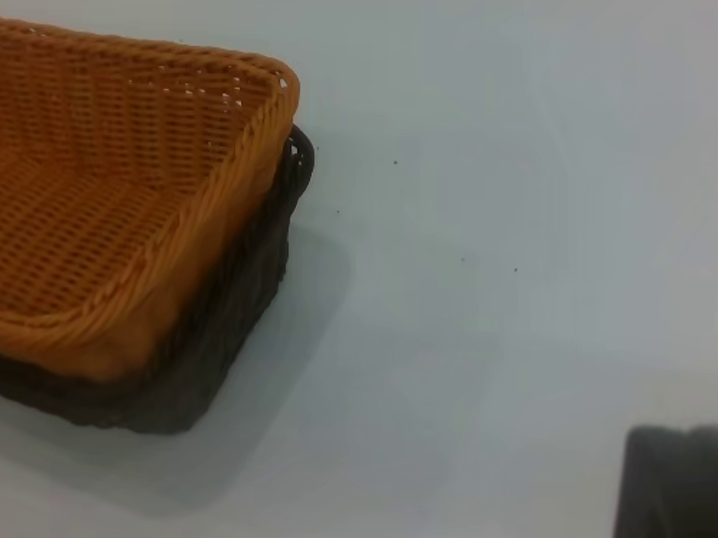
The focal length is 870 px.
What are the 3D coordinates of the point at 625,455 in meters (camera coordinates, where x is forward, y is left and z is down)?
(0.433, -0.130, 0.091)

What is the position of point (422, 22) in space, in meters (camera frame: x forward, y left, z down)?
(0.638, -0.047, -0.181)

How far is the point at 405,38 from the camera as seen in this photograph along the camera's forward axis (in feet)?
2.061

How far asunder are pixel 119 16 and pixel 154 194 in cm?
22.0

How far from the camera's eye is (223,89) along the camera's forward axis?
0.454 metres

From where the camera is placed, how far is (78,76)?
1.613ft

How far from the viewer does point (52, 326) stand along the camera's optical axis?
327mm

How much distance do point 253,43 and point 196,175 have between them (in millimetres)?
177

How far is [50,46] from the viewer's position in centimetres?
48.9

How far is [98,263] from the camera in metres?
0.490

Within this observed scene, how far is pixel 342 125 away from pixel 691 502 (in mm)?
493

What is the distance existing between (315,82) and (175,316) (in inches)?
10.70

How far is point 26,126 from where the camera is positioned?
0.535 meters

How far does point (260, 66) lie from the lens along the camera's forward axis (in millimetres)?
437
